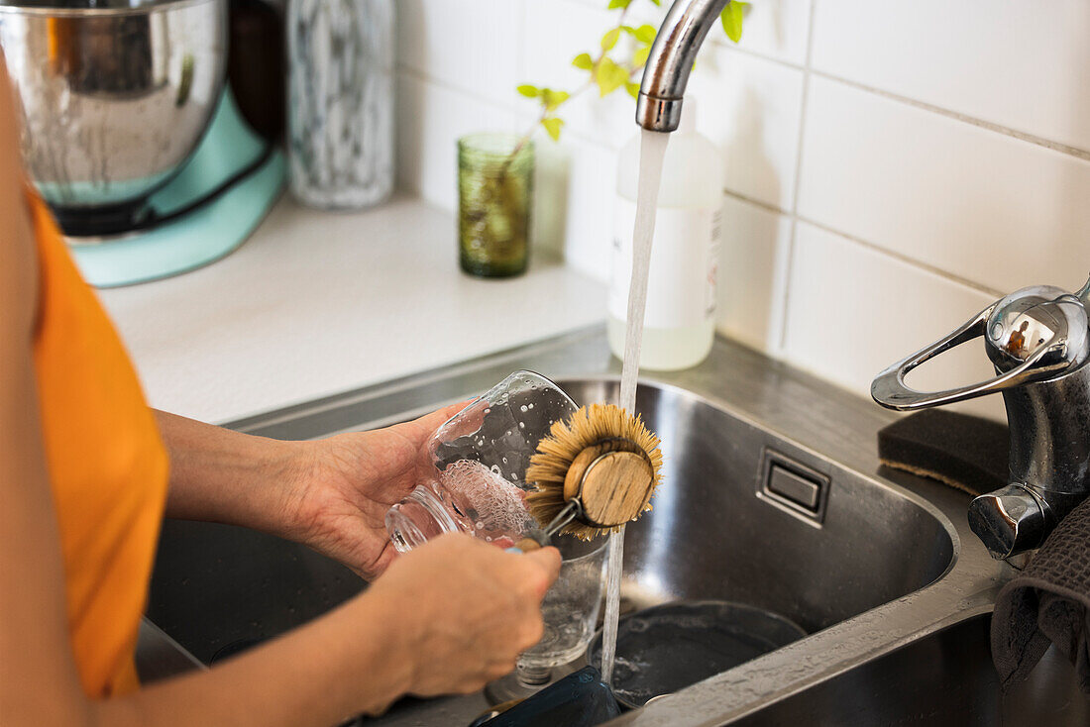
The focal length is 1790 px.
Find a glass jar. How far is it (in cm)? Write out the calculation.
Pixel: (482, 467)
Opposite edges: (403, 552), (549, 381)
Apparent size = √((549 - 403)² + (552 - 381)²) = 225 px
Actual size ≈ 11.0 cm
Distance = focal length · actual size / apparent size = 1790 · 11.0 / 225 = 87.5 cm
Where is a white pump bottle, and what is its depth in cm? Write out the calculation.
Pixel: (672, 251)
Opposite edges: (663, 368), (687, 98)
Apparent size = √((687 - 663)² + (368 - 98)²) = 271 px
Actual size ≈ 16.5 cm
Distance = focal length · actual size / apparent size = 1790 · 16.5 / 271 = 109.0 cm
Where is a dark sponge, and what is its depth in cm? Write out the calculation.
Pixel: (948, 449)
Opposite edges: (879, 436), (1006, 460)
Apparent size = √((1006 - 879)² + (460 - 436)²) = 129 px
Actual size ≈ 7.2 cm
Distance = focal length · actual size / apparent size = 1790 · 7.2 / 129 = 99.9 cm
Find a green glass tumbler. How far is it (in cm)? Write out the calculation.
Pixel: (493, 204)
Opposite edges: (493, 277), (494, 133)
Apparent size = √((494 - 493)² + (277 - 133)²) = 144 px
Actual size ≈ 10.1 cm
Distance = focal length · actual size / apparent size = 1790 · 10.1 / 144 = 125.5 cm
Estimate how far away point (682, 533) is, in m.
1.10
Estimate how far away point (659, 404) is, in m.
1.10
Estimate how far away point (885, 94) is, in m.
1.02
